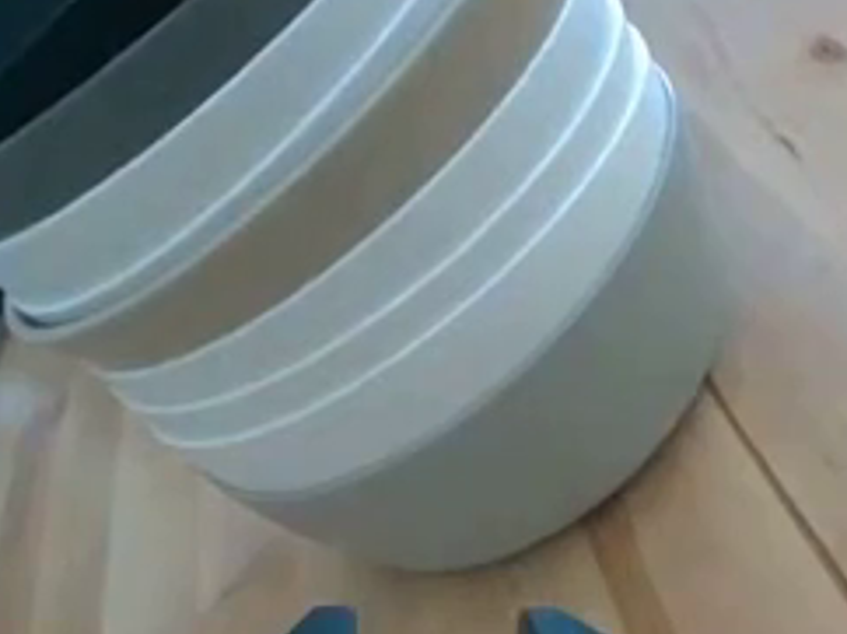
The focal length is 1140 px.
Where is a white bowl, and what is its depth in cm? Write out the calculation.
Position in the image: (379, 274)
Endpoints: (164, 429), (625, 26)
Size in the image = sqrt((625 - 164)^2 + (429 - 26)^2) = 612 px
Physical size ≈ 12.9 cm
Depth = focal length * physical size / size in the image = 1140 * 12.9 / 612 = 24.0 cm
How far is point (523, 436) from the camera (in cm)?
24.3
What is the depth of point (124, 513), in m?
0.467
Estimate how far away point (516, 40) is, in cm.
20.8
